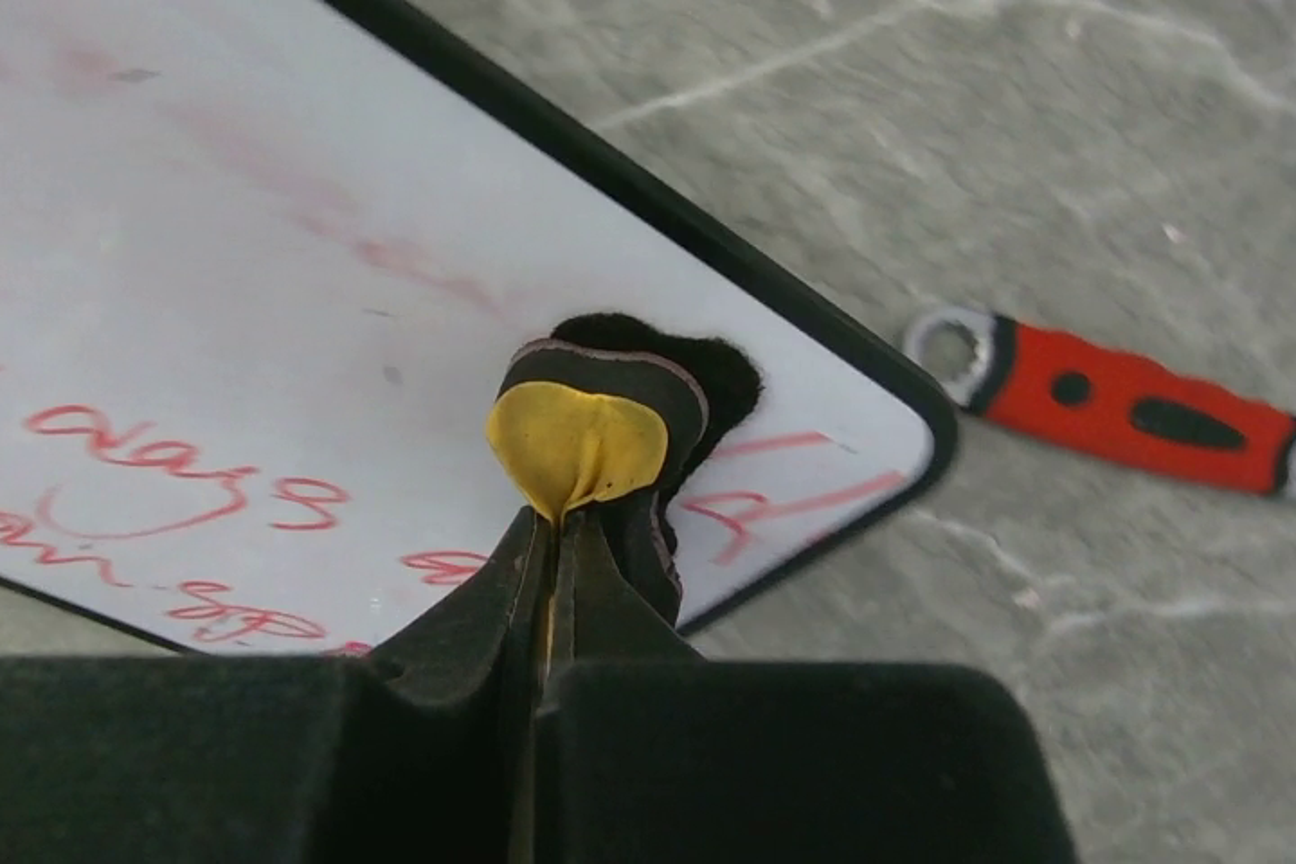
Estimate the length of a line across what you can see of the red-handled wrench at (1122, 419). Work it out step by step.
Actual size ≈ 3.5 cm
Endpoints: (1110, 460), (1141, 357)
Size in pixels = √((1141 − 1110)² + (460 − 357)²) = 108 px
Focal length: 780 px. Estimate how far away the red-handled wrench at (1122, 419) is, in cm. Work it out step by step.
Distance from the camera = focal length × actual size ÷ size in pixels = 780 × 3.5 ÷ 108 = 25.3 cm
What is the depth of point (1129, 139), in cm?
26.1
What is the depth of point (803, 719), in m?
0.032
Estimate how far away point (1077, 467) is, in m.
0.269
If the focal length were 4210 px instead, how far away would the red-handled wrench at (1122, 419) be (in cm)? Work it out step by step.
Distance from the camera = focal length × actual size ÷ size in pixels = 4210 × 3.5 ÷ 108 = 136.4 cm
